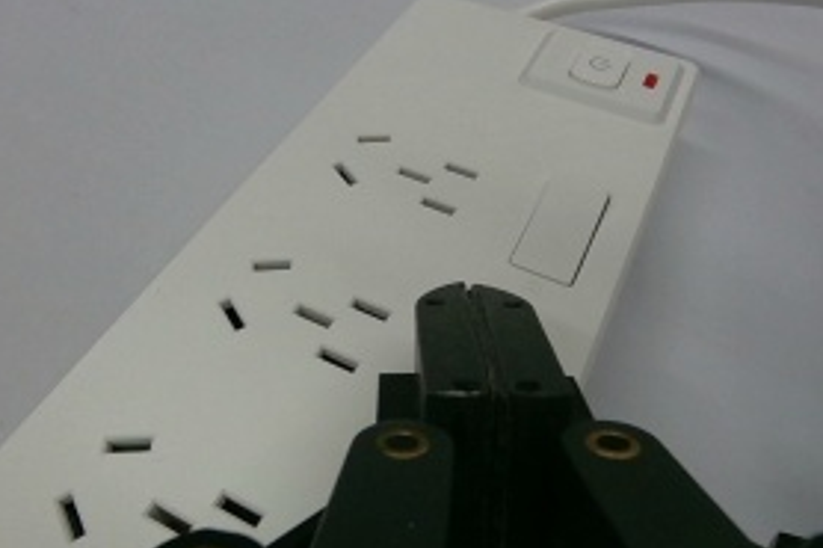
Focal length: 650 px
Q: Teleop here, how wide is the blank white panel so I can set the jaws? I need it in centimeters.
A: 1.4 cm
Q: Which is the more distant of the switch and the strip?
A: The switch
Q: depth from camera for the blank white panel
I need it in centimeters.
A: 13.6 cm
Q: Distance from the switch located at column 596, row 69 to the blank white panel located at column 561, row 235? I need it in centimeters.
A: 5.8 cm
